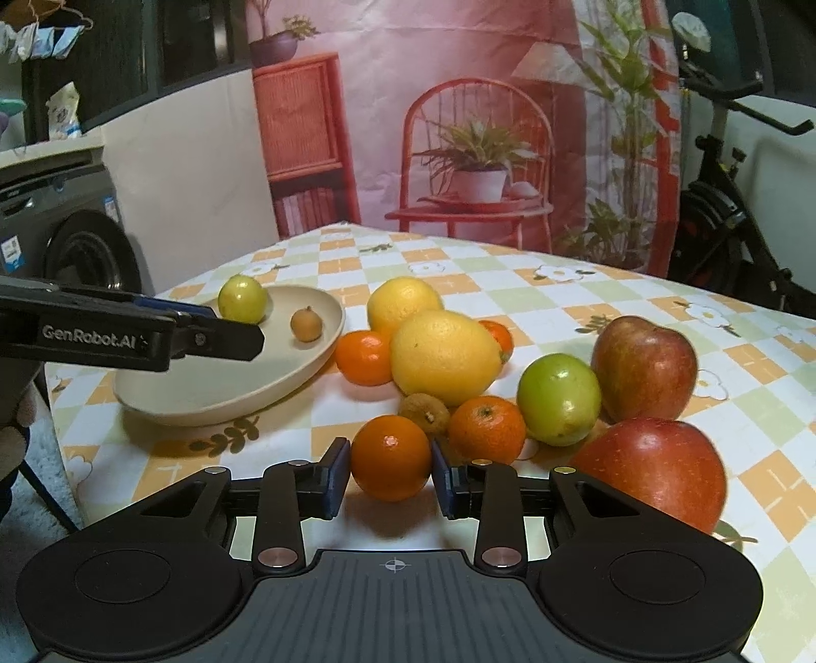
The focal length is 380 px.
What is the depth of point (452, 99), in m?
0.771
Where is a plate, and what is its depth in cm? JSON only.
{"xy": [202, 390], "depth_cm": 25.9}
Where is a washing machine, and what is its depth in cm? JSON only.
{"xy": [95, 252], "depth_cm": 94.5}
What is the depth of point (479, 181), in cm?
89.0
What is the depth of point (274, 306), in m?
0.354
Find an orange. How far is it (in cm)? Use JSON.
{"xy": [389, 450], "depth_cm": 13.1}
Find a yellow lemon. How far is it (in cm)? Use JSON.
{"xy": [443, 355], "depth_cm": 19.8}
